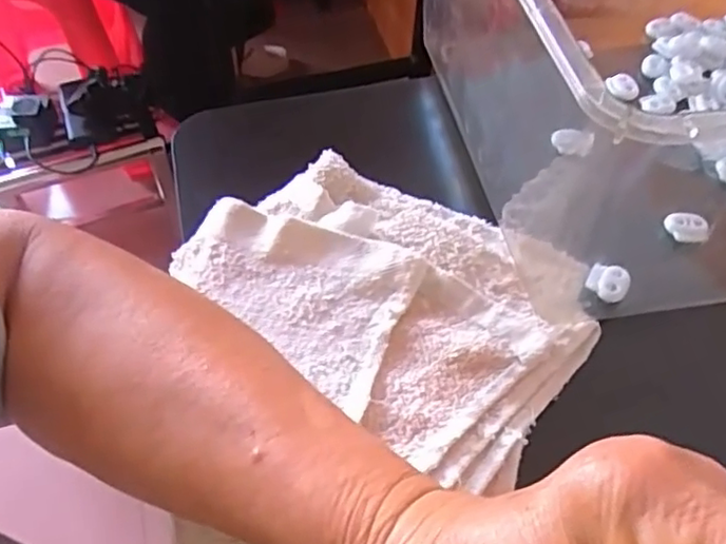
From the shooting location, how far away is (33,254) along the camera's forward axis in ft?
0.897

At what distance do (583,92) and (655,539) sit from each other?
0.445 feet

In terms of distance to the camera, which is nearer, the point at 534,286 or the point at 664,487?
the point at 664,487

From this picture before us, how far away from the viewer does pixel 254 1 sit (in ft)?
4.300

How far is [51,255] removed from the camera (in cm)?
27.7

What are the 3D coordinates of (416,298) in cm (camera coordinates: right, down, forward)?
(2.6, 1.3, 32.2)

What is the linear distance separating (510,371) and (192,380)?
0.145 meters

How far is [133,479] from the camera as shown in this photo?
0.785 ft

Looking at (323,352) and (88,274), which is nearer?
(88,274)

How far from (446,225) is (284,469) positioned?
185mm

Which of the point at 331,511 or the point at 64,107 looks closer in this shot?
the point at 331,511

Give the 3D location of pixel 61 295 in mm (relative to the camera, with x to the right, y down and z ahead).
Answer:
(-120, 9, 266)

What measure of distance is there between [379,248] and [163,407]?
0.462 feet

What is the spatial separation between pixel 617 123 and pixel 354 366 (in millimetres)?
155

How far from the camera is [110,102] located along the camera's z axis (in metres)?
1.054

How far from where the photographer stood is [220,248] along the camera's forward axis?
338 millimetres

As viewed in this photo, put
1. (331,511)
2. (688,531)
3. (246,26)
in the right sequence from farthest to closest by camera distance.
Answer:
(246,26) → (331,511) → (688,531)

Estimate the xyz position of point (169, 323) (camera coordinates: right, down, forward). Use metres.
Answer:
(-0.074, 0.019, 0.253)

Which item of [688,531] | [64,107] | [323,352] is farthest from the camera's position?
[64,107]

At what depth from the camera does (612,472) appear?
0.145 m

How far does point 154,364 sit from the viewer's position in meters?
0.242

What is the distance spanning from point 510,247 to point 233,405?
18.6 centimetres

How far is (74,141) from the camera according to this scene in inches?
41.19
